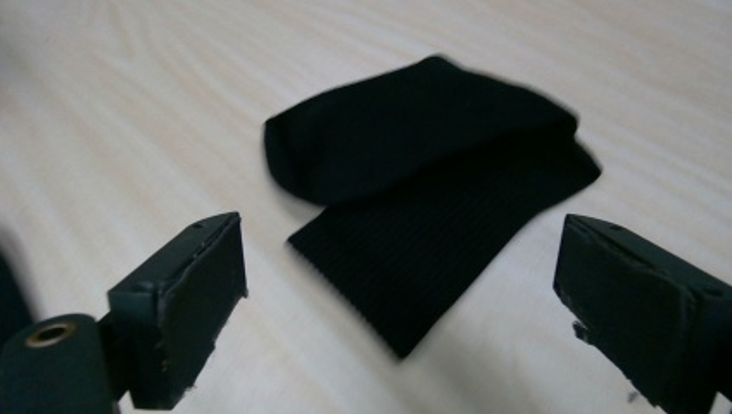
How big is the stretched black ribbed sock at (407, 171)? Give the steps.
True span ≈ 13.9 cm
Edge pixels: (311, 262), (503, 83)
Span in the image = √((503 - 311)² + (262 - 83)²) = 262 px
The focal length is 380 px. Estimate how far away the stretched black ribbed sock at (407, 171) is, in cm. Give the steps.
Depth = focal length × true span / span in the image = 380 × 13.9 / 262 = 20.2 cm
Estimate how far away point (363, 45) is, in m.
0.231
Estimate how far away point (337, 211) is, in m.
0.187
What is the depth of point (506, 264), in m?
0.168
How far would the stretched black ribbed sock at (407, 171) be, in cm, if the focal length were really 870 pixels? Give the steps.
Depth = focal length × true span / span in the image = 870 × 13.9 / 262 = 46.2 cm
